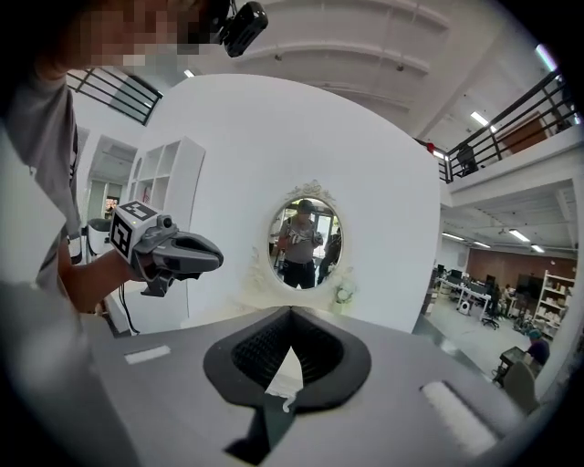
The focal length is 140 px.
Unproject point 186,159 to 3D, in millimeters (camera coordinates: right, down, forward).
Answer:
(-901, -609, 928)

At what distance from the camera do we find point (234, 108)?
3.342 ft

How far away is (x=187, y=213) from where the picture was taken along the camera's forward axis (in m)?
1.061

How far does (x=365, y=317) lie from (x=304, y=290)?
0.452m

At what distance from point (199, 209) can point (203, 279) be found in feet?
2.024

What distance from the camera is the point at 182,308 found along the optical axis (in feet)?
3.458

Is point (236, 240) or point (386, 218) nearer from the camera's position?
point (386, 218)

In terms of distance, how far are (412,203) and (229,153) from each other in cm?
139.7

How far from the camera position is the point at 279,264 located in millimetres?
897

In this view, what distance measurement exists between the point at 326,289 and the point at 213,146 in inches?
59.51

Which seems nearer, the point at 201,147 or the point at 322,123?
the point at 322,123

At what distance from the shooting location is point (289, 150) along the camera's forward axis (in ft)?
2.878

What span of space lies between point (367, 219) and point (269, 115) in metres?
1.089

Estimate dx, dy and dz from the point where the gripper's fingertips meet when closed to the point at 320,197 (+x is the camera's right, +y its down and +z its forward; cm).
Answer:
(18.0, -25.6, 71.7)

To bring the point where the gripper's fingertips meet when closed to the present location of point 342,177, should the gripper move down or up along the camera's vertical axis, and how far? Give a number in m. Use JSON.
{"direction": "up", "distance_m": 0.383}

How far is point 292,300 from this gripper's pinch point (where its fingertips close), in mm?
862

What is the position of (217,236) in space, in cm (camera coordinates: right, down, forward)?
(-58.8, 4.8, 100.8)

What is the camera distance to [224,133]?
3.386ft

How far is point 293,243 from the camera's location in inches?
34.38

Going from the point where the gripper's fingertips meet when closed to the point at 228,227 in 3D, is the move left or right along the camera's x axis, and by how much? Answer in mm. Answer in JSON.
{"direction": "left", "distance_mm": 473}

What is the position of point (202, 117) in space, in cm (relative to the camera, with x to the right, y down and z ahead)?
(-102.9, -129.4, 113.6)

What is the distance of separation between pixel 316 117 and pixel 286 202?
2.233 ft

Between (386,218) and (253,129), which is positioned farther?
(253,129)

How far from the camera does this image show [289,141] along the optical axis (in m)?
0.878

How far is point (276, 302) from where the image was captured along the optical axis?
34.82 inches
